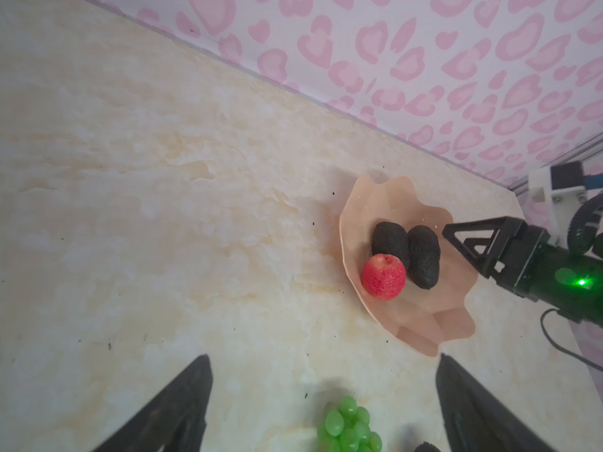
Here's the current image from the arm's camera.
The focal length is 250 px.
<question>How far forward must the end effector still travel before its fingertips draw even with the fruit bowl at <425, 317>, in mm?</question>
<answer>212</answer>
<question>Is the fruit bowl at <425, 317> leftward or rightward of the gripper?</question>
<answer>right</answer>
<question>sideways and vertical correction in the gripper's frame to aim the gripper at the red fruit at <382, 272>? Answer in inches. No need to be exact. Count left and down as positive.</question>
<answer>(-3, 4)</answer>
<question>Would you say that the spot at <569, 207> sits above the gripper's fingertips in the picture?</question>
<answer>yes</answer>
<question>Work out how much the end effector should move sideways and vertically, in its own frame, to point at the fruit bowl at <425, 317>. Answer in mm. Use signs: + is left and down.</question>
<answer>(-154, 191)</answer>
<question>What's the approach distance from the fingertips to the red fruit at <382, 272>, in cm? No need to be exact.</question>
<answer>21</answer>
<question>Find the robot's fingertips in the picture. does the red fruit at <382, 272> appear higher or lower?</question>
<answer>higher</answer>
